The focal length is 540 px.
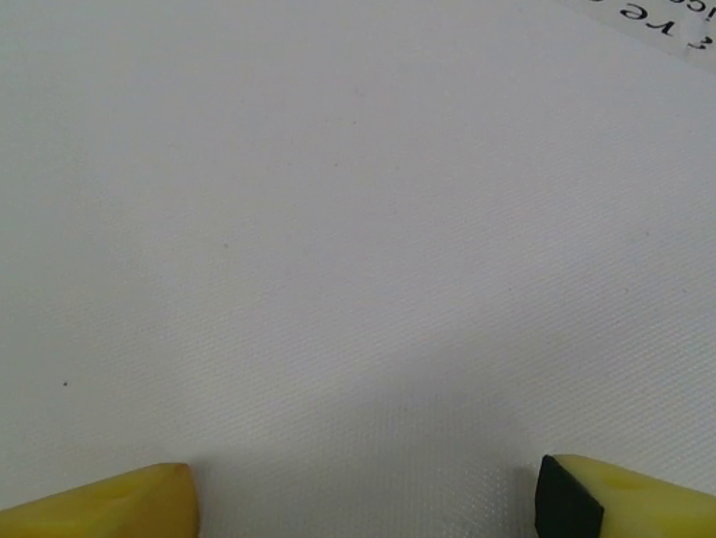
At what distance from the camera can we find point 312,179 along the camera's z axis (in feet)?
0.44

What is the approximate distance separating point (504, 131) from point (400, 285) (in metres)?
0.06

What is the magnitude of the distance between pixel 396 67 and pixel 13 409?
12.7 cm

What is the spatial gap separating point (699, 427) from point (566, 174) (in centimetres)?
6.5

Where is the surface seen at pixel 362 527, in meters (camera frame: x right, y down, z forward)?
(0.001, 0.048, 0.099)

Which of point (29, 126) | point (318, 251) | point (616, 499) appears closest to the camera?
point (616, 499)

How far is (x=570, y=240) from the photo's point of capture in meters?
0.13

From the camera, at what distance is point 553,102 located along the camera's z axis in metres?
0.15

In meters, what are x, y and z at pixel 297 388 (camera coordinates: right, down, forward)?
(-0.012, 0.024, 0.111)

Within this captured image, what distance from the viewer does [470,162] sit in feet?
0.46

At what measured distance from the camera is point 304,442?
0.347ft

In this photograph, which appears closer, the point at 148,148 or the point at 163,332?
the point at 163,332

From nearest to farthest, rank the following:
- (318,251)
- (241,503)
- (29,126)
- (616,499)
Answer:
(616,499), (241,503), (318,251), (29,126)

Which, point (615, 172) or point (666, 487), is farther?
point (615, 172)

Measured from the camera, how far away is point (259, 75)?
15.4 centimetres

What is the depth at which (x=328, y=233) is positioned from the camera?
0.13 metres

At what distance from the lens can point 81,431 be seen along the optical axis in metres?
0.11

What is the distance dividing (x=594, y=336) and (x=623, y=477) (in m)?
0.04

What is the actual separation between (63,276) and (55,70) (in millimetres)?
70

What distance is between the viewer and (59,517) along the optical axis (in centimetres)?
7.0

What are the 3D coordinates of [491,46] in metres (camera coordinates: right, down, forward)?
(0.039, -0.065, 0.161)

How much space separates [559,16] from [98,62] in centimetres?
13.9

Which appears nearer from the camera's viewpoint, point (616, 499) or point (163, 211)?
point (616, 499)
